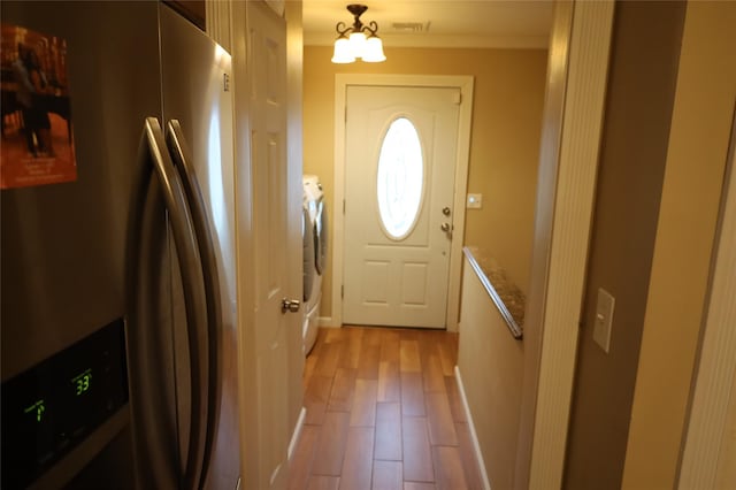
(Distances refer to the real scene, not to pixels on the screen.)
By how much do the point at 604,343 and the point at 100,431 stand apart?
105 centimetres

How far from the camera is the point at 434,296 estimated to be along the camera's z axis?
448cm

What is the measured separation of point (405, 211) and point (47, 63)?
394 cm

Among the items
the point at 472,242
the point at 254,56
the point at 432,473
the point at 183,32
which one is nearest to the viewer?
the point at 183,32

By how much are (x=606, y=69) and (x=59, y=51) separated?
113cm

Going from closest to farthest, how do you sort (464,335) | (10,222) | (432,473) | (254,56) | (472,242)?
(10,222), (254,56), (432,473), (464,335), (472,242)

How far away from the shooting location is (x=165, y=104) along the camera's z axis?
80 cm

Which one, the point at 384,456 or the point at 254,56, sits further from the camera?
the point at 384,456

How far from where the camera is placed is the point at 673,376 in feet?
3.28

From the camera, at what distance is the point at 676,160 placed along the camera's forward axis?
929mm

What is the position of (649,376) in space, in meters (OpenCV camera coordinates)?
(0.57, 0.27, 1.01)

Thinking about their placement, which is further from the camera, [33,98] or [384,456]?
[384,456]

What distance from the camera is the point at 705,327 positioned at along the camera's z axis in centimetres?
97

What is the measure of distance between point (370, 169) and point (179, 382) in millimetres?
3606

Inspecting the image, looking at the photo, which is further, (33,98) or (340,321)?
(340,321)

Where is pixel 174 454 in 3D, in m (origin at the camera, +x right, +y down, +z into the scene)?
(-0.31, 0.34, 0.81)

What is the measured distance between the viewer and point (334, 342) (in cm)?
423

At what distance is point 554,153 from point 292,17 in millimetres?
1541

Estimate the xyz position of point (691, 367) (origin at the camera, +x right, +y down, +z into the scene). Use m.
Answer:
(0.65, 0.24, 1.00)

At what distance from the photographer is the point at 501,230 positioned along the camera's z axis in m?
4.32

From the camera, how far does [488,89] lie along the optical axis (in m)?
4.10

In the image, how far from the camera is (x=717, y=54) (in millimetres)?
899

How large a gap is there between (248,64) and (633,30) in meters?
1.03
